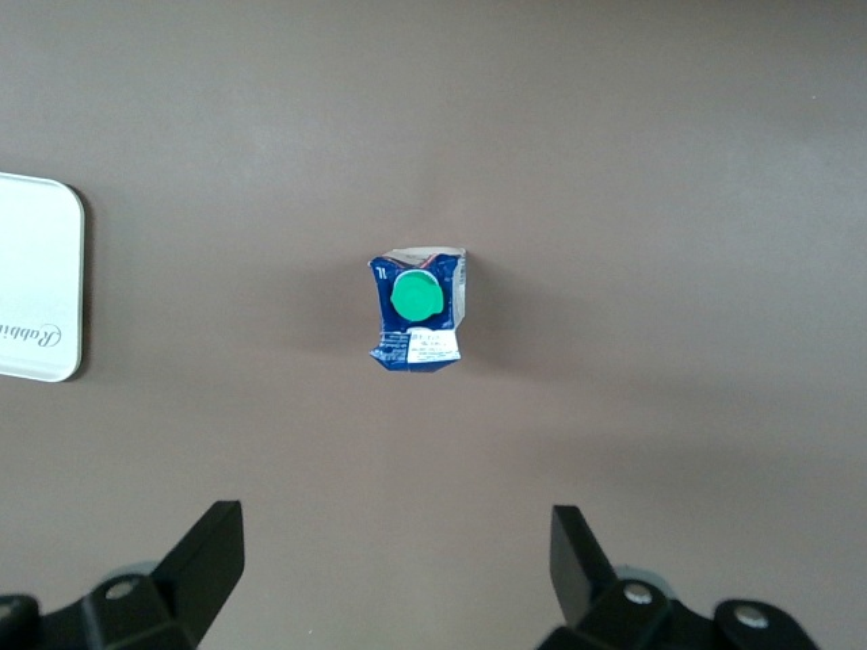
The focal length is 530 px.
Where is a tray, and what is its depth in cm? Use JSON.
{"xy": [41, 279], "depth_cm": 56.4}
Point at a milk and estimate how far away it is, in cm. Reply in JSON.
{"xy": [417, 309], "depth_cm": 34.5}
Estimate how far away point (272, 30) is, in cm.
51.3
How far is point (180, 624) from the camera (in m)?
0.11
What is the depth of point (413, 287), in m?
0.34
